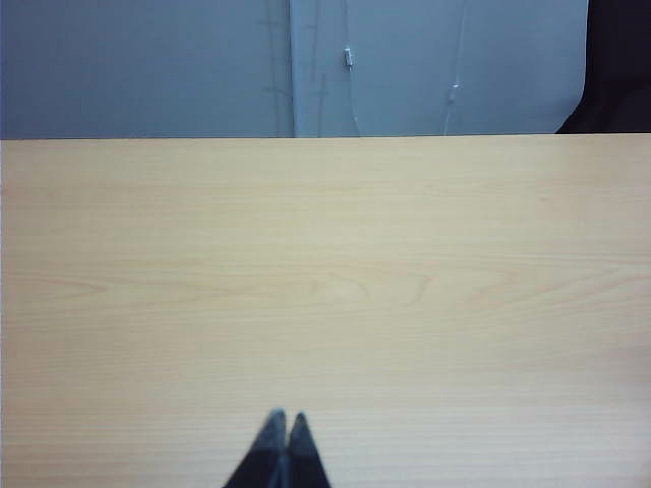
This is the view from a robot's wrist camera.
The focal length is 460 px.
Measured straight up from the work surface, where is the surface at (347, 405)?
It's 0.0 inches up.
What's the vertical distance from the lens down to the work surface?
It's 9.3 inches up.
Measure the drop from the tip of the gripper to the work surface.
The drop is 6.1 inches.
